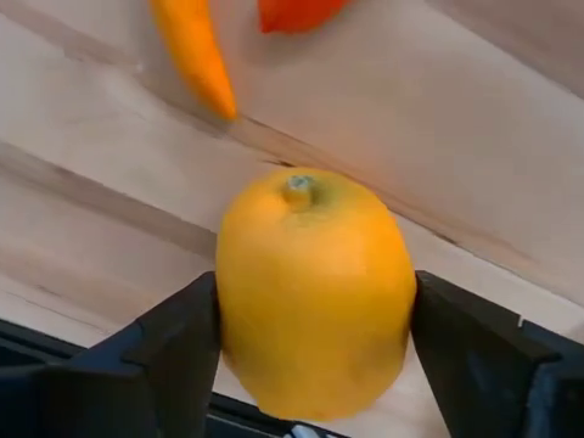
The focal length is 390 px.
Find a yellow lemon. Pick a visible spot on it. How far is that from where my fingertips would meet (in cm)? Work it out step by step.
Where the fingertips would meet: pixel (324, 286), depth ≈ 10.9 cm
Yellow lemon: pixel (315, 292), depth ≈ 8.1 cm
Ahead = object depth - fingertip depth = 8.1 - 10.9 = -2.8 cm
Right of the fingertips ≈ -0.5 cm
Down from the fingertips ≈ -0.3 cm
Distance = √(ahead² + right² + down²) = √((-2.8)² + (-0.5)² + (-0.3)²) = 2.9 cm
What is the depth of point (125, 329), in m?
0.069
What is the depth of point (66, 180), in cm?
11.4
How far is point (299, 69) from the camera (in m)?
0.092
